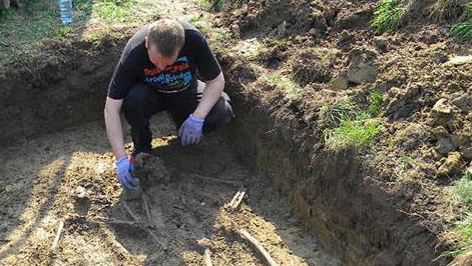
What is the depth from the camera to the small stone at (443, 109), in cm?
429.3
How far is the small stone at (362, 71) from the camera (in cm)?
496.5
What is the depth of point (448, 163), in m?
4.023
